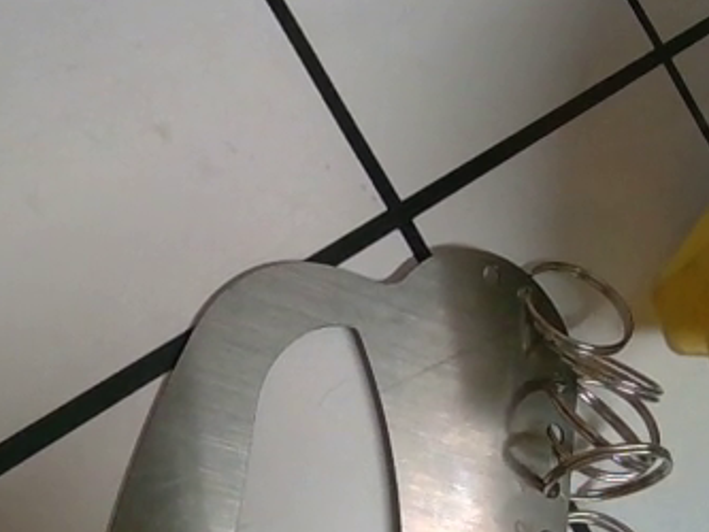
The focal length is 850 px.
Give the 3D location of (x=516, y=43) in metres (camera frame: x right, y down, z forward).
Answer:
(0.035, -0.049, 0.193)

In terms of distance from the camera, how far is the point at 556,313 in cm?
17.5

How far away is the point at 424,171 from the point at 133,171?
60mm

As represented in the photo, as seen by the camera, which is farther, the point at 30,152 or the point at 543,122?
the point at 543,122

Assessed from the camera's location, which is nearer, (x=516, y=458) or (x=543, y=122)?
(x=516, y=458)

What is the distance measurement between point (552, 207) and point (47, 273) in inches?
4.27

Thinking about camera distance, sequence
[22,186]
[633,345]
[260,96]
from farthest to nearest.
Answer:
[633,345] > [260,96] > [22,186]

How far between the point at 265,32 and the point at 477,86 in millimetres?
50

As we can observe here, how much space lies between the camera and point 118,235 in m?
0.130

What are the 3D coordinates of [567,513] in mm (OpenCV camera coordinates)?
(40, 47, 163)

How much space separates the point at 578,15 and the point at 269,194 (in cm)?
10.1

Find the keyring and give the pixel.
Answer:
(446, 424)

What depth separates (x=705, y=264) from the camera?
0.173 m

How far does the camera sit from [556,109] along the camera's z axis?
19.4 centimetres

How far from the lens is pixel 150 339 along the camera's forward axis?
0.420 ft

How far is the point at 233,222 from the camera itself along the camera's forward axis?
0.142 m

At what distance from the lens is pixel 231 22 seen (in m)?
0.152

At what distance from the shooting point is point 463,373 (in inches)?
6.22
